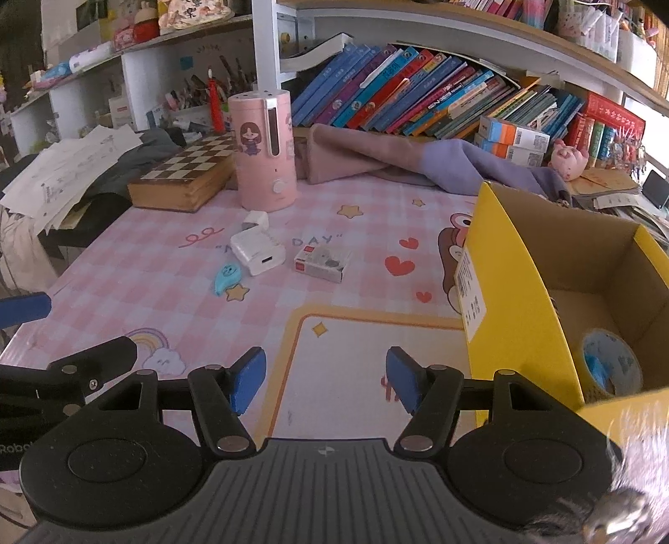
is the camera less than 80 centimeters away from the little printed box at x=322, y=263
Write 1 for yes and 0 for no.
1
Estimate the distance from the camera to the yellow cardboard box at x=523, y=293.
17.0 centimeters
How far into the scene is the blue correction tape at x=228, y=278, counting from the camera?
31.9 centimeters
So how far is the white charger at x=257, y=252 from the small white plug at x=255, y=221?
6.2 centimeters
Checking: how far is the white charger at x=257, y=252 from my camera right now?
32.4 centimeters
